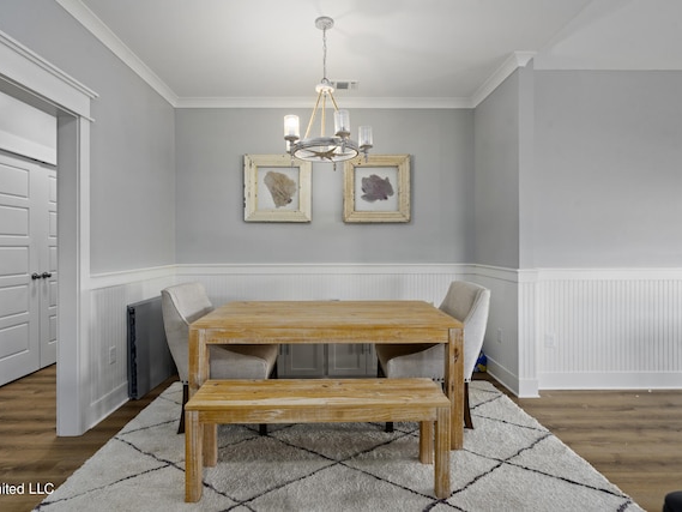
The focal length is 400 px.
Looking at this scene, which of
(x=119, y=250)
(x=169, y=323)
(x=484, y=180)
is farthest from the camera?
(x=484, y=180)

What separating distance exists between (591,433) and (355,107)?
323 cm

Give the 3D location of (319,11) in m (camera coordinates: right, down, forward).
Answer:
(-0.13, -1.50, 2.45)

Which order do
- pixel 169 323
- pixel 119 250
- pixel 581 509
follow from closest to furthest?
pixel 581 509 → pixel 169 323 → pixel 119 250

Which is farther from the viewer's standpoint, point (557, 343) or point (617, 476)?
point (557, 343)

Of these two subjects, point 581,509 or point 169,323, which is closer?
point 581,509

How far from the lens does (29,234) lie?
3514 mm

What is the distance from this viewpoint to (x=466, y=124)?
3.96 metres

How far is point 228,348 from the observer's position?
2461 millimetres

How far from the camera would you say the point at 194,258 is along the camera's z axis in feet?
12.7

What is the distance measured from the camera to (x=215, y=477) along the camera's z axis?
1.89 meters

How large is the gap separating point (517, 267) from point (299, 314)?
177 centimetres

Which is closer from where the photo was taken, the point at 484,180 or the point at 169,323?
the point at 169,323

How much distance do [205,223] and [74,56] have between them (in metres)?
1.79

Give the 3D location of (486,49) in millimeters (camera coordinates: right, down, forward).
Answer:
(1075, -1532, 2982)

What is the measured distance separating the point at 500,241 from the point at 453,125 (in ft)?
4.32

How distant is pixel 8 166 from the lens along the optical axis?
3297 millimetres

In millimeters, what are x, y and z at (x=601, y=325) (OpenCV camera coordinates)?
(2071, 554, 3223)

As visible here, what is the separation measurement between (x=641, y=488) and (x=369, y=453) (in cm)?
126

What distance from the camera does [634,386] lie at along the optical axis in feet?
10.6

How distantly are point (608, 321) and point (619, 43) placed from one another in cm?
211

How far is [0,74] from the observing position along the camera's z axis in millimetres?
1824

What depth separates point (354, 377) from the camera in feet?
11.2
